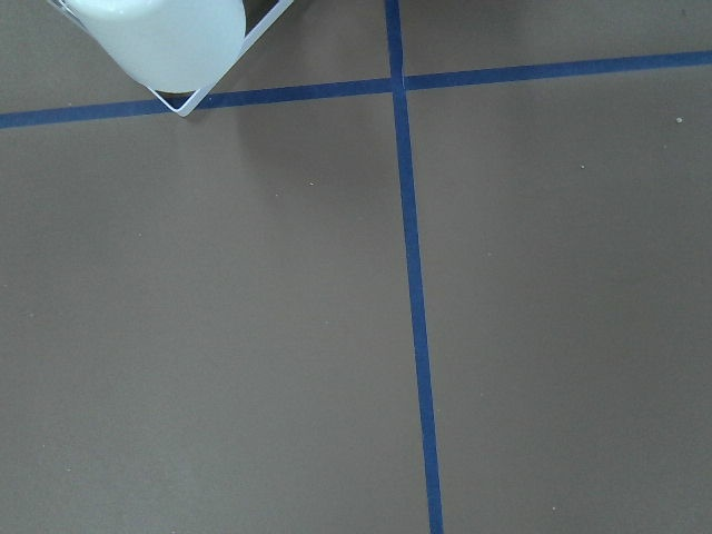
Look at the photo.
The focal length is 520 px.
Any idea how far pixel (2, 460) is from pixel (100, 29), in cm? roughly 33.0cm
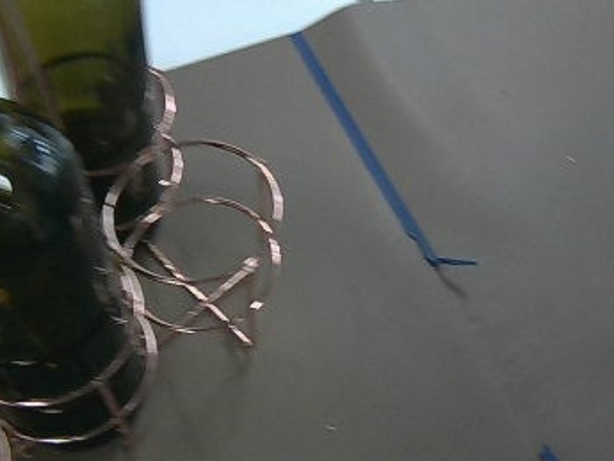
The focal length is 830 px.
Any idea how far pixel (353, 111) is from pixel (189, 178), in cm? roughly 12.9cm
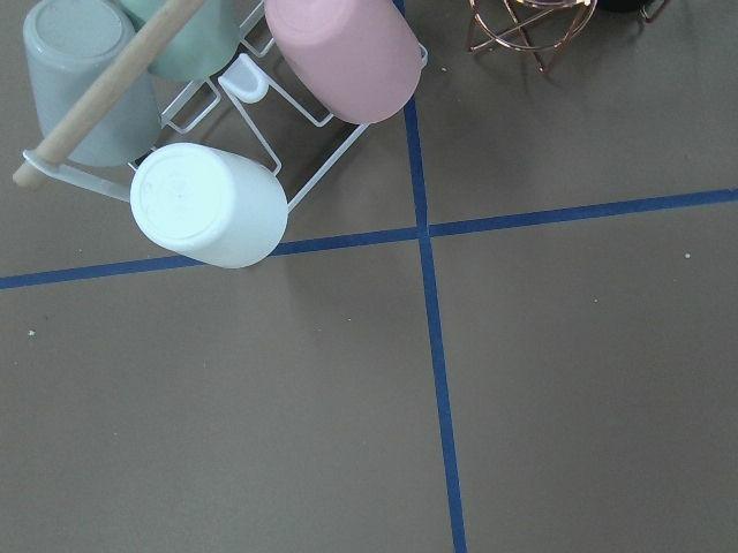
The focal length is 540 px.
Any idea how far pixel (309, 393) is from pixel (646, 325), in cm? roughly 27.0cm
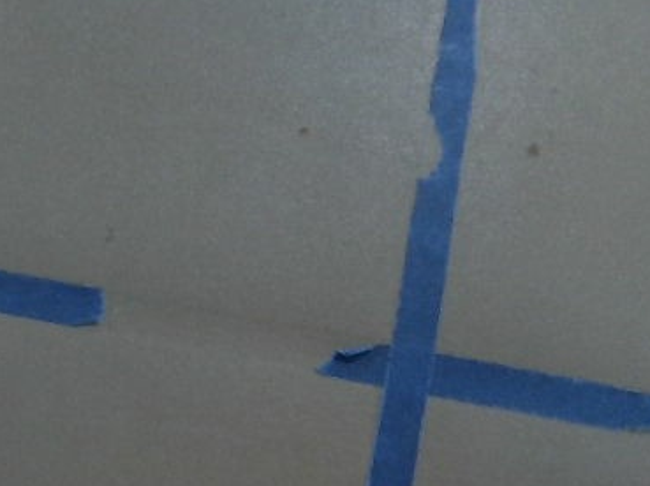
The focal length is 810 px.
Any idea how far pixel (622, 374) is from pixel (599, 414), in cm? roughly 1.1cm
